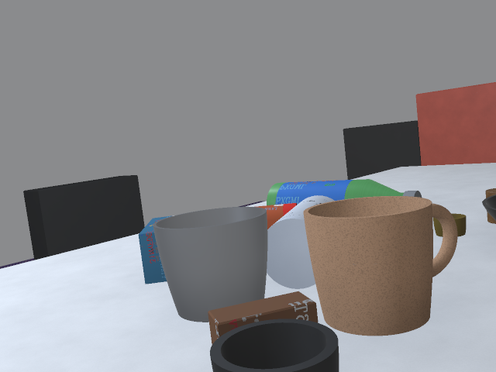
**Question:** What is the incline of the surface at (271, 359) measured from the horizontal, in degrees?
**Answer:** 83

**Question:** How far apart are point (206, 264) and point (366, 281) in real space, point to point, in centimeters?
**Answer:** 11.0

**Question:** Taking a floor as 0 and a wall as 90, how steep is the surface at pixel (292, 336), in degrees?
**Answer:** 86

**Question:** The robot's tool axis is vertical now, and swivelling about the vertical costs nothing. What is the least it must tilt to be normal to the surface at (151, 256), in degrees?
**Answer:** 90

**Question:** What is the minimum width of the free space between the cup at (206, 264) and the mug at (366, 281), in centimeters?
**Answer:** 3.5

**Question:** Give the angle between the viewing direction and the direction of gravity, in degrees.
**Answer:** 84

